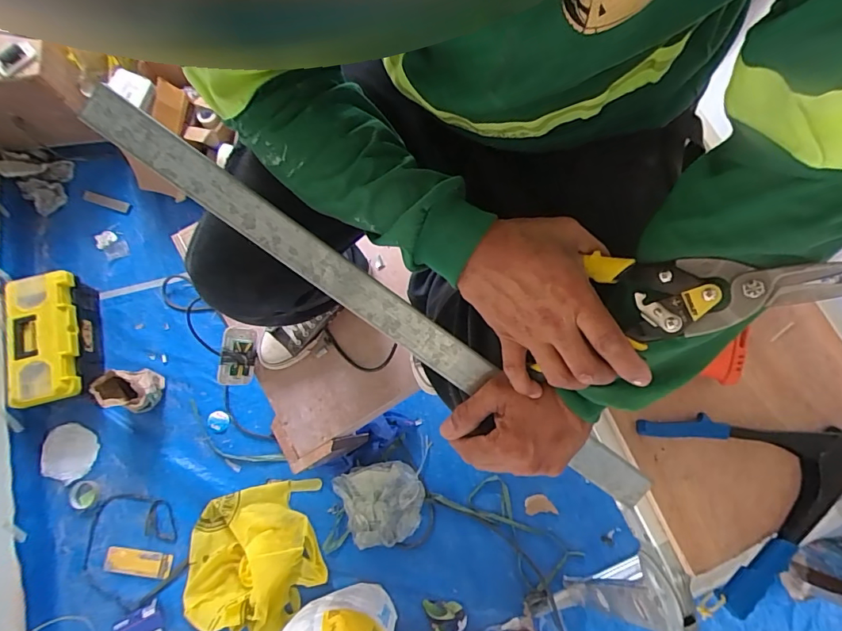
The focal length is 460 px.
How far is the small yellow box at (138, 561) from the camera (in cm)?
143.4
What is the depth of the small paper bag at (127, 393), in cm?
143.0
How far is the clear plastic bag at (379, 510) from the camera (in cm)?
139.8
